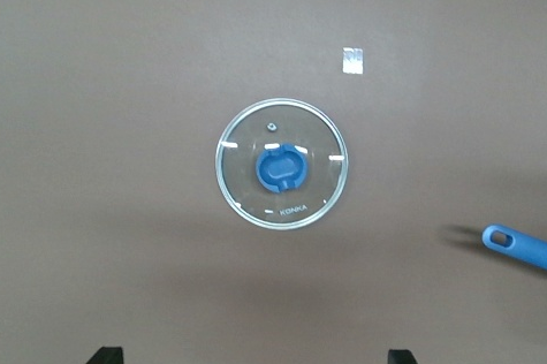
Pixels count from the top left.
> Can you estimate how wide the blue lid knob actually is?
Approx. 62 mm.
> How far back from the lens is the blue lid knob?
Approx. 538 mm.
